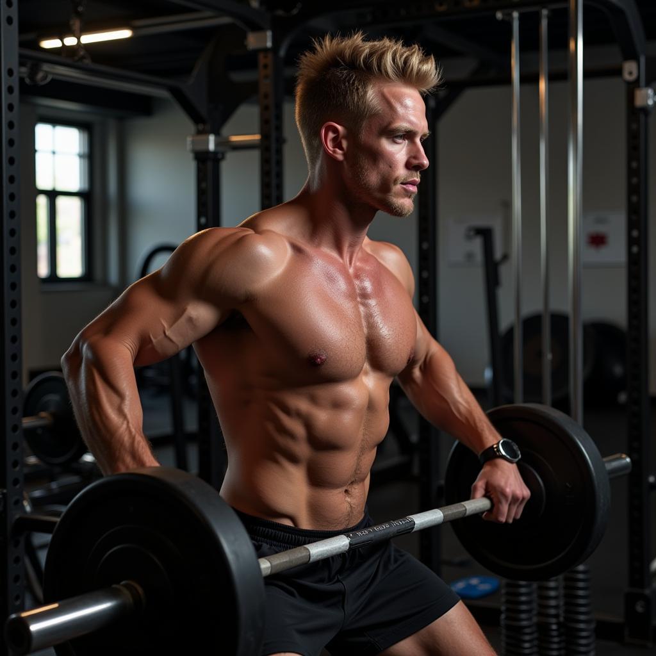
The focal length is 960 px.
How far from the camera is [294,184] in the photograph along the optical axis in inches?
380

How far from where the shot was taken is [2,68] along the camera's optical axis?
1.93 metres

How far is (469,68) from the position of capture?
882cm

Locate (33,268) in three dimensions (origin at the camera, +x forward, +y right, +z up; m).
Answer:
(8.73, -2.69, 0.54)

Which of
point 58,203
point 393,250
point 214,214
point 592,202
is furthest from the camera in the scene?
point 58,203

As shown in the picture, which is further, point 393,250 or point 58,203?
point 58,203

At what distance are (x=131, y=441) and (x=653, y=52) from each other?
783cm

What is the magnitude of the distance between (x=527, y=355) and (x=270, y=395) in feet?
20.3

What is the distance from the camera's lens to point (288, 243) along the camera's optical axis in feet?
5.72

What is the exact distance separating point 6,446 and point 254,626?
0.90 metres

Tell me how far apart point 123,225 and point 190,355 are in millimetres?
2933

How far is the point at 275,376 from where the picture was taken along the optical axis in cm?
168

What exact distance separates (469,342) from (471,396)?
275 inches

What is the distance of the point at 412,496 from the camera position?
17.2 ft

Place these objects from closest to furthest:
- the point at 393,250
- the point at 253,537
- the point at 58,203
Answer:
the point at 253,537
the point at 393,250
the point at 58,203

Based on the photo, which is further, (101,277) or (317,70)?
(101,277)

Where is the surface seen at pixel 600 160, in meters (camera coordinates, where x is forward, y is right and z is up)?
(8.27, 2.36, 1.45)

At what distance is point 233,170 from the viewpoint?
32.6ft

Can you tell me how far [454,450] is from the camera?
214cm

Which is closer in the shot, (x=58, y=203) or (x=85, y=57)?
(x=85, y=57)

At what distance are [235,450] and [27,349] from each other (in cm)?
784

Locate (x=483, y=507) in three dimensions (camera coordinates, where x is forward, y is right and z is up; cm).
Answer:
(188, 31, -35)

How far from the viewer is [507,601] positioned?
283cm
